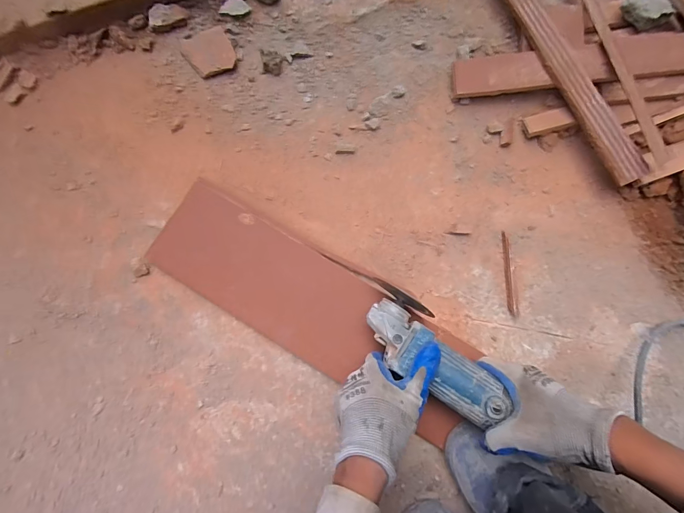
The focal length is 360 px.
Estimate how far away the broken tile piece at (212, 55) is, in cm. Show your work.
Endpoints: (185, 59), (230, 40)
Real size ≈ 7.7 cm
Size in the image = √((230 − 185)² + (59 − 40)²) = 49 px
Depth = focal length × real size ÷ size in the image = 360 × 7.7 ÷ 49 = 56.6 cm
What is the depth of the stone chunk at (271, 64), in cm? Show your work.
Endpoints: (271, 50), (271, 75)
Real size ≈ 3.9 cm
Size in the image = 75 − 50 = 25 px
Depth = focal length × real size ÷ size in the image = 360 × 3.9 ÷ 25 = 56.2 cm
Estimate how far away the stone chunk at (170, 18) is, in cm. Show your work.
Endpoints: (147, 17), (189, 17)
Real size ≈ 6.7 cm
Size in the image = 189 − 147 = 42 px
Depth = focal length × real size ÷ size in the image = 360 × 6.7 ÷ 42 = 57.4 cm
